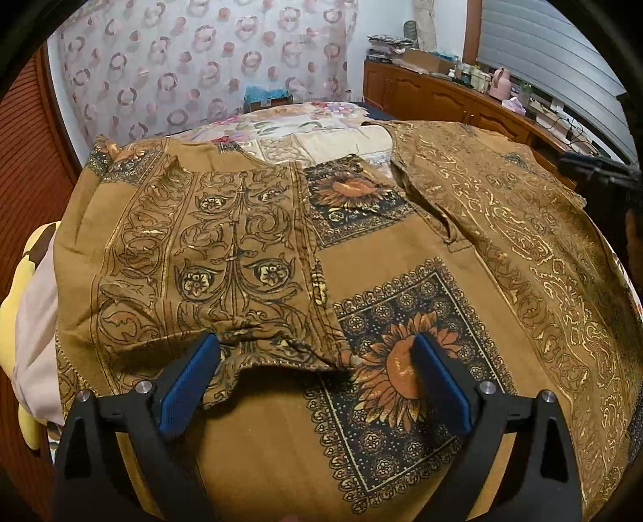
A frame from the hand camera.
Tell me how much more distant the spot at pixel [228, 136] is than the spot at pixel [106, 322]. Give it in cm.
roughly 83.3 cm
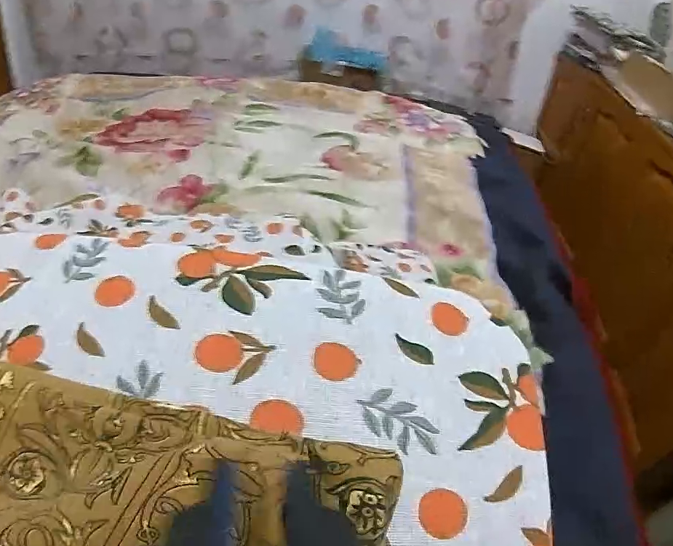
Tell me how much more distant the spot at pixel [436, 488] is than the spot at pixel [188, 488]. Give it in cm.
roughly 3.0 cm
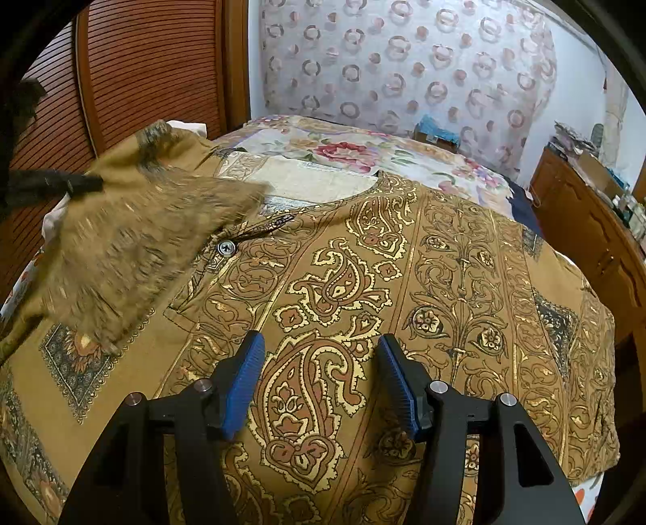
Tell me how much more distant the spot at pixel [293, 85] is than the spot at pixel [131, 367]. Give it in cm.
roughly 148.6 cm
